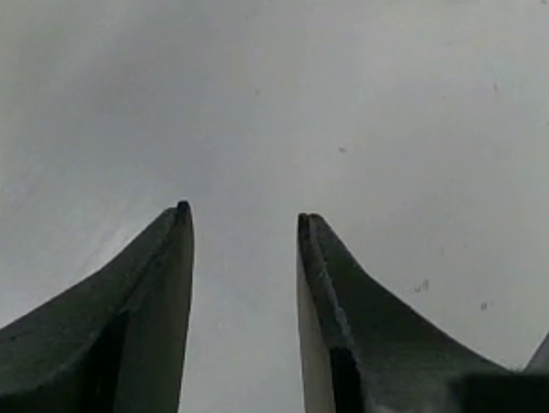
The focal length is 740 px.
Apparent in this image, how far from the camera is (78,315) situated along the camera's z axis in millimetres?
92

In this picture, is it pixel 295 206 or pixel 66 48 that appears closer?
pixel 66 48

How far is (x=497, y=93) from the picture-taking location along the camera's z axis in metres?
0.38

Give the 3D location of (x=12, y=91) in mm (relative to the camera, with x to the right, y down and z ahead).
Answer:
(-107, -47, 297)

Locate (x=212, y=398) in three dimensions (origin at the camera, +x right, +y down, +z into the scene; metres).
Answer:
(-0.029, 0.087, 0.347)

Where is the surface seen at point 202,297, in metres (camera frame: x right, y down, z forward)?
(-0.032, 0.040, 0.339)

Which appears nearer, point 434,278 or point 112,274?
point 112,274

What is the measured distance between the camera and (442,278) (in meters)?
0.38

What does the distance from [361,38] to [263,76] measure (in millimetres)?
54

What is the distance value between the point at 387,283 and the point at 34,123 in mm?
185

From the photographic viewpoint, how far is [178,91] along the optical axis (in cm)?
32.1

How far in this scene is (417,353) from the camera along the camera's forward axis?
0.08 metres

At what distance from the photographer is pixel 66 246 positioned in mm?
313

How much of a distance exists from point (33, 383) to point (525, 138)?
1.199ft

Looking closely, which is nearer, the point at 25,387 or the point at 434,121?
the point at 25,387

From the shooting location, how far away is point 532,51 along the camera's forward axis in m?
0.39

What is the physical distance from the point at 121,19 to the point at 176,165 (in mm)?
67

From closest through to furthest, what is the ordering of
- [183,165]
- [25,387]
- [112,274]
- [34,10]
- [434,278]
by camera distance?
1. [25,387]
2. [112,274]
3. [34,10]
4. [183,165]
5. [434,278]

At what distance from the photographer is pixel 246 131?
33.5cm

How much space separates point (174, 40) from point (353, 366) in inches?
10.34

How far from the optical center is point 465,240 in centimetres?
38.6

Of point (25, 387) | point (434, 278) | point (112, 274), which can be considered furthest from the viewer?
point (434, 278)

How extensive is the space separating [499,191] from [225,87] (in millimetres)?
160
